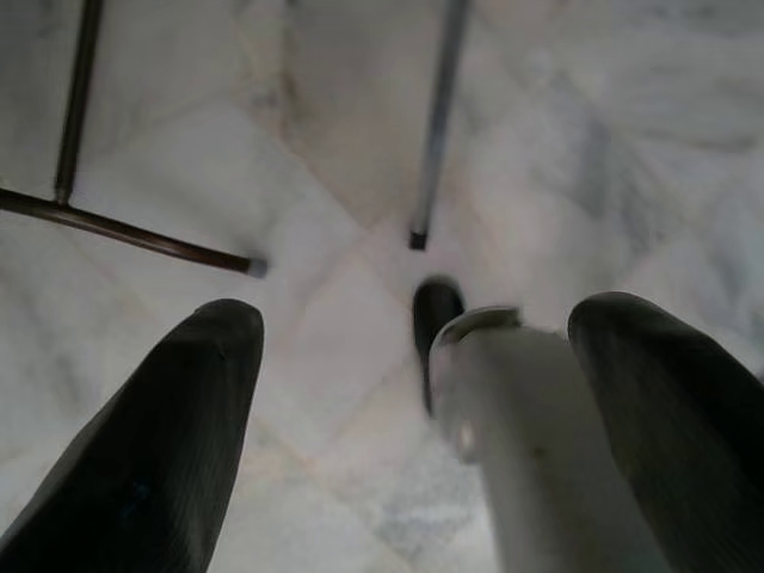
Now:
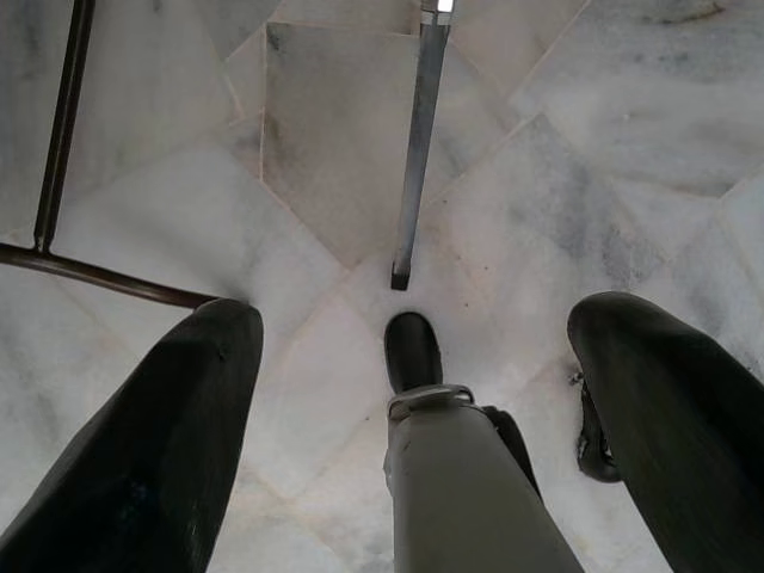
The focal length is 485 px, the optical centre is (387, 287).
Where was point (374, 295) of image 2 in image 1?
[392, 255]
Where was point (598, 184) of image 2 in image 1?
[618, 142]
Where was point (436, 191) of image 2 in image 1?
[454, 150]
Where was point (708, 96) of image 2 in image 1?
[732, 51]
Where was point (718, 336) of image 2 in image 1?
[738, 298]
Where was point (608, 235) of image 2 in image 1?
[628, 195]
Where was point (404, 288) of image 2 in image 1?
[422, 248]
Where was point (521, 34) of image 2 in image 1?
out of view
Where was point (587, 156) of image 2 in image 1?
[608, 115]
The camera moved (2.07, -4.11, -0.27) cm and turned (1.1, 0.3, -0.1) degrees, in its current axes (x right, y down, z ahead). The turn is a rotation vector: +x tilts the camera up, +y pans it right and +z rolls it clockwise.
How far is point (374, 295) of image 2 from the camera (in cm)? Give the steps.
In image 1: (392, 255)
Lens distortion: small
Without the rotation = (392, 255) rotated by (-1.1, -0.3, 0.1) degrees = (390, 264)
Disparity in y = 264 - 295 = -31 px
Pixels from centre = 264 - 287 = -23 px
Depth = (focal length * move down - pixels from centre * move ahead) / disparity = (485 * (-4.11) - (-23) * (-0.27)) / (-31) = (-1993.35 - 6.21) / (-31) = -1999.56 / (-31) = 64.5 cm
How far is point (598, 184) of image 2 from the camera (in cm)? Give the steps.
In image 1: (618, 142)
Lens distortion: small
Without the rotation = (618, 142) rotated by (-1.1, -0.3, 0.1) degrees = (614, 153)
Disparity in y = 153 - 184 = -31 px
Pixels from centre = 153 - 287 = -134 px
Depth = (focal length * move down - pixels from centre * move ahead) / disparity = (485 * (-4.11) - (-134) * (-0.27)) / (-31) = (-1993.35 - 36.18) / (-31) = -2029.53 / (-31) = 65.5 cm
